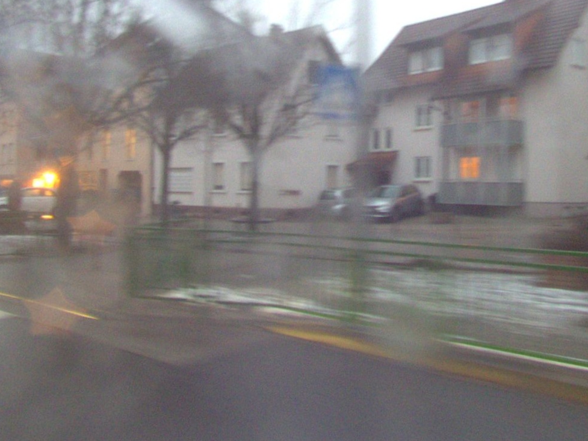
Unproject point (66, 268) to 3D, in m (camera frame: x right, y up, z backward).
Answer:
(-4.09, -0.83, -11.01)

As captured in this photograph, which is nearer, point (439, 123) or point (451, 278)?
point (451, 278)

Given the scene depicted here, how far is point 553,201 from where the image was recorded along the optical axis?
26.9 meters

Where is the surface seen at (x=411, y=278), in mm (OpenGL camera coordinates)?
(1846, -863, -9351)

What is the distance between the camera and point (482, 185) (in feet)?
90.1

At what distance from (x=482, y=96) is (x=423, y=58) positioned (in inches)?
209

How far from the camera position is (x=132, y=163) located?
37.1 metres

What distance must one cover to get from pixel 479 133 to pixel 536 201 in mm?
3960

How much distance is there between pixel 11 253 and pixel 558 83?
927 inches

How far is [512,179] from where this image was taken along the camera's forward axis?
27.7 meters

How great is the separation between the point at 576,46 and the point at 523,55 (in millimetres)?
3031

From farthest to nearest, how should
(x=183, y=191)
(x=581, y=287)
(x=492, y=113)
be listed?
(x=183, y=191), (x=492, y=113), (x=581, y=287)

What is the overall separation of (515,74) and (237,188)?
48.0ft

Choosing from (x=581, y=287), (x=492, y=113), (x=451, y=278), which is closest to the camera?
(x=581, y=287)

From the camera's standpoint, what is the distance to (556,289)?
27.7 ft

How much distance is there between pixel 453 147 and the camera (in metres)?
30.0

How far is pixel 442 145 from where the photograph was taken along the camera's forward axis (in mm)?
29295

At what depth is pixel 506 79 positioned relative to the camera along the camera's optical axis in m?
26.4

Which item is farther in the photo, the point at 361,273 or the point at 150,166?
the point at 150,166

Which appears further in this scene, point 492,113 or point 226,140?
point 226,140

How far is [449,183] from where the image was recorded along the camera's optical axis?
94.5 ft

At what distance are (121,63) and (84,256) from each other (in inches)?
184

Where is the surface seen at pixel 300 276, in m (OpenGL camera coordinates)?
(0.11, -0.87, -9.78)
